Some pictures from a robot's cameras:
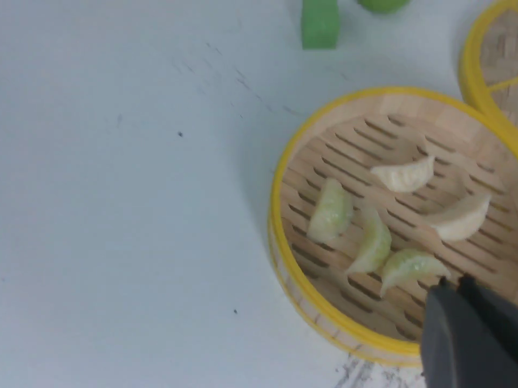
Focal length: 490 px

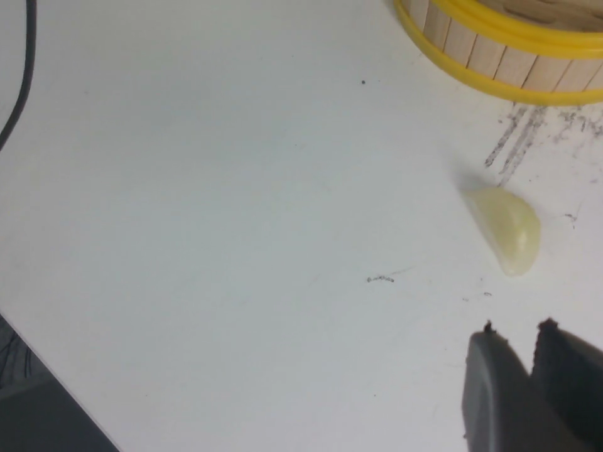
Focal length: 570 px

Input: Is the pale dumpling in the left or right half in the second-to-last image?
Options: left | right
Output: right
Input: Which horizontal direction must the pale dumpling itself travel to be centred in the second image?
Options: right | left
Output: left
